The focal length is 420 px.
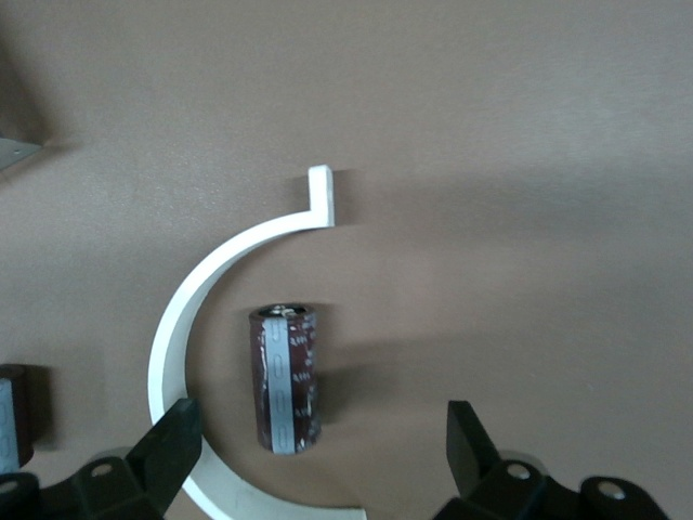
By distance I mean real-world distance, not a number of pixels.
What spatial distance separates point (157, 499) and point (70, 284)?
0.132m

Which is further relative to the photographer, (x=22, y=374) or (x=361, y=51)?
(x=22, y=374)

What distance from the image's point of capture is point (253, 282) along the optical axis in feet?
0.663

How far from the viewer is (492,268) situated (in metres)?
0.198

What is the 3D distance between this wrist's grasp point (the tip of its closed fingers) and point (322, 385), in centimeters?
4.6

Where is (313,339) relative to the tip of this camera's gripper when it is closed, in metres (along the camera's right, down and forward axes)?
(-0.006, -0.029, 0.023)

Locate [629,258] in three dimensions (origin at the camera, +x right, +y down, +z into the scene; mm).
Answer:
(132, -3, 196)

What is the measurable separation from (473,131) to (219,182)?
4.68 inches

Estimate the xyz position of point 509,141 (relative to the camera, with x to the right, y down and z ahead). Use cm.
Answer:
(7.2, -5.6, 18.9)

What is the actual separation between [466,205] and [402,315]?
2.36 inches

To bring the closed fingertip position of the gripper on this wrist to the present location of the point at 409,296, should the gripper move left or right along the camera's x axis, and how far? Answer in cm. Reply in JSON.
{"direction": "right", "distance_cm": 3.9}

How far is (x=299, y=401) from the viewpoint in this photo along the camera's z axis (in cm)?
18.2

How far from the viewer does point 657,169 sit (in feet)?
0.622

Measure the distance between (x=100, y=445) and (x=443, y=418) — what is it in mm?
178

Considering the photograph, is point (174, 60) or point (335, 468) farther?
point (335, 468)

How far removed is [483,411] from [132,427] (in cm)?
18.0

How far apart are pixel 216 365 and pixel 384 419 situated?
89mm

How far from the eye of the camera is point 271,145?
0.192 meters

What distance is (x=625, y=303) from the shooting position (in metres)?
0.200

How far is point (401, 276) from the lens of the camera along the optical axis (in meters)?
0.200

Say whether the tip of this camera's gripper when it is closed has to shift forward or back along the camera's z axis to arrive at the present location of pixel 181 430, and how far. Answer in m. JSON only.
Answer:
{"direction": "back", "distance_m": 0.030}

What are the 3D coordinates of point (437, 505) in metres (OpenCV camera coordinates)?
(0.046, 0.126, 0.218)

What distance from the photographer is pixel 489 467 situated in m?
0.112

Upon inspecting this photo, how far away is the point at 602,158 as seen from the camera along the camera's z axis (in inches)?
7.46

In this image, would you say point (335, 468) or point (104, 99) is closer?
point (104, 99)
